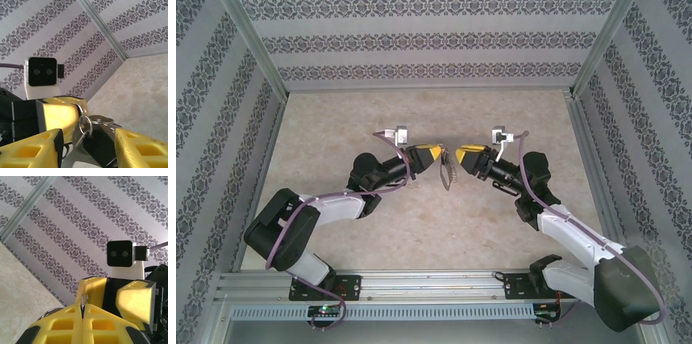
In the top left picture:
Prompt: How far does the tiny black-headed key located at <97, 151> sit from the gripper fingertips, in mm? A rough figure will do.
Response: Approximately 34 millimeters.

